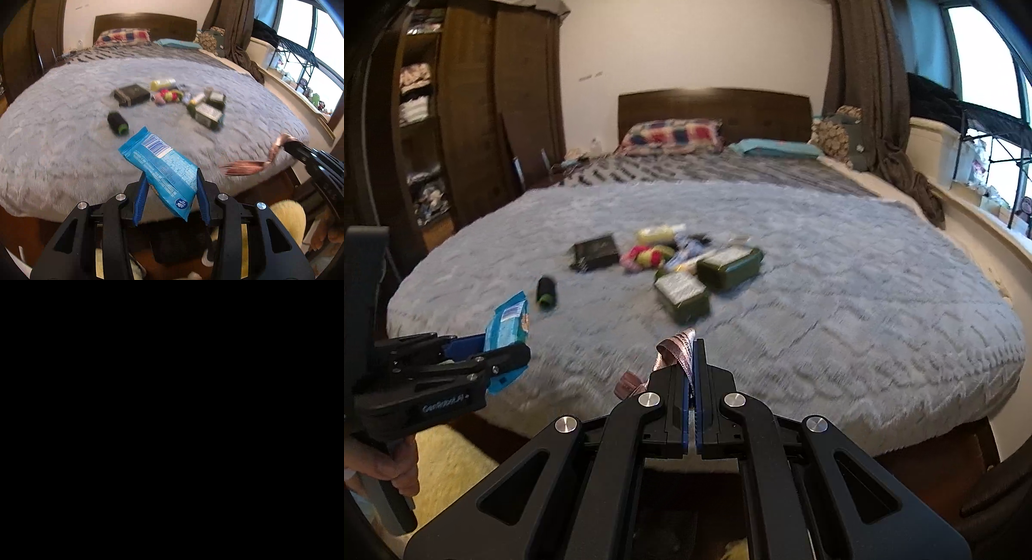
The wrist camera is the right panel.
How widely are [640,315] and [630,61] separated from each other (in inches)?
85.24

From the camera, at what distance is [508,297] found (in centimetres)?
32.1

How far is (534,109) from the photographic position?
1.426 meters

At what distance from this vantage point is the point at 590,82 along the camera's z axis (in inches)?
62.80

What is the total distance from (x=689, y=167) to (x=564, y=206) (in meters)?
0.665

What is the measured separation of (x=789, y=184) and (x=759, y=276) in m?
0.688

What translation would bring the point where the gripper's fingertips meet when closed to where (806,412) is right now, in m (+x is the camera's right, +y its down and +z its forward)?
(0.112, 0.085, 0.082)

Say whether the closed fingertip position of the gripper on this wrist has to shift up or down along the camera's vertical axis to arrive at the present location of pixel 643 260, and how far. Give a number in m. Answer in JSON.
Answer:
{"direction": "up", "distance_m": 0.069}

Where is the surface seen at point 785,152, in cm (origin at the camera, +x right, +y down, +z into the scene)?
(59.5, -79.8, 138.7)

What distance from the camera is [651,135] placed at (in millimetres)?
1475

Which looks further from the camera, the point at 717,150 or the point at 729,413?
the point at 717,150

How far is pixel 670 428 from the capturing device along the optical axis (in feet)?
0.227

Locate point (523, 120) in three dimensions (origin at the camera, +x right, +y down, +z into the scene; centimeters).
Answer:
(-114.4, -114.0, 132.6)

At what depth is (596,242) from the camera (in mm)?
413

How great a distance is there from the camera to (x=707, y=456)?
0.212ft

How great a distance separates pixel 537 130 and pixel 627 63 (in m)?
0.869

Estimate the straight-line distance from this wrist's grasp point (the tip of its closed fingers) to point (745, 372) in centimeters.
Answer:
12.3

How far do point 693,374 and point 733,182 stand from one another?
2.571ft

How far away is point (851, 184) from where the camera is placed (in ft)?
3.139

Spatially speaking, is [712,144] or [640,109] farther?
[640,109]

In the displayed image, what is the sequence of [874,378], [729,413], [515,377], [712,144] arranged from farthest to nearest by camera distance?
[712,144], [874,378], [515,377], [729,413]

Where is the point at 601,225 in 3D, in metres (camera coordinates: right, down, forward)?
(-0.179, -0.122, 0.529)

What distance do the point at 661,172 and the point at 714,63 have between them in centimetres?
126.5

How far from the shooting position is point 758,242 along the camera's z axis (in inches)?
16.78

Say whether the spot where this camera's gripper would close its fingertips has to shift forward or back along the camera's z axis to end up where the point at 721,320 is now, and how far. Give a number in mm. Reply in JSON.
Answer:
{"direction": "forward", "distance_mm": 145}

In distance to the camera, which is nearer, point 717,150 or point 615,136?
point 717,150

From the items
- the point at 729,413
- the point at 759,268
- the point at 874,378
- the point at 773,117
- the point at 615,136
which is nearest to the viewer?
the point at 729,413
